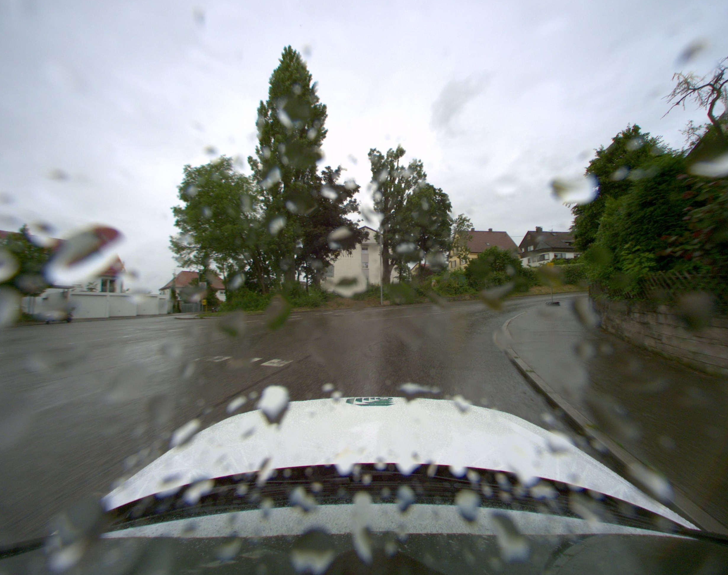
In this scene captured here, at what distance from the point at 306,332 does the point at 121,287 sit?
44341 millimetres

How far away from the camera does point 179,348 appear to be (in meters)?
7.53

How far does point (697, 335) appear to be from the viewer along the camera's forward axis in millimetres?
4584

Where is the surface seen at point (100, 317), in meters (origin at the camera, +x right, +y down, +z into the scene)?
(-26.52, 2.96, 29.02)

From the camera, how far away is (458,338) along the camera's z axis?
8.77 m

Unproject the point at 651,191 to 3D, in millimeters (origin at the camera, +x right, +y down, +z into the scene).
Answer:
(6554, -2169, 6527)

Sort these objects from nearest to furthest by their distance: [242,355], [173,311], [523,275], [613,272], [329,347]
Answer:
[242,355] → [329,347] → [613,272] → [523,275] → [173,311]

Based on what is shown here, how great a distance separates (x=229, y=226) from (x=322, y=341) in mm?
15183

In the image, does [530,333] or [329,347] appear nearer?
[329,347]

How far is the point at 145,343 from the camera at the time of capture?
830cm

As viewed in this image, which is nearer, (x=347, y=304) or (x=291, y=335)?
(x=291, y=335)

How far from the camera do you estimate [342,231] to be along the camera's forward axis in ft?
80.7

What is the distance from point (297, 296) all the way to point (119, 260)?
119 feet

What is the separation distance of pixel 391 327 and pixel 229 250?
55.2 feet

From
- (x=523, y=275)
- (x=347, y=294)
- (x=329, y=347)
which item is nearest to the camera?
(x=329, y=347)

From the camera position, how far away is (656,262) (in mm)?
6578

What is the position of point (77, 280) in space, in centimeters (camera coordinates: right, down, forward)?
(-3659, -90, 3689)

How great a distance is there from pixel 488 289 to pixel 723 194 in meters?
32.4

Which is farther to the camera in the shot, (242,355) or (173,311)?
(173,311)

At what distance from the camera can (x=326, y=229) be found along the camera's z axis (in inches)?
1049

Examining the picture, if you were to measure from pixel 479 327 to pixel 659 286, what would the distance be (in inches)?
217

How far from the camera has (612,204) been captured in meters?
9.91

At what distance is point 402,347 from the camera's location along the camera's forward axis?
7327mm
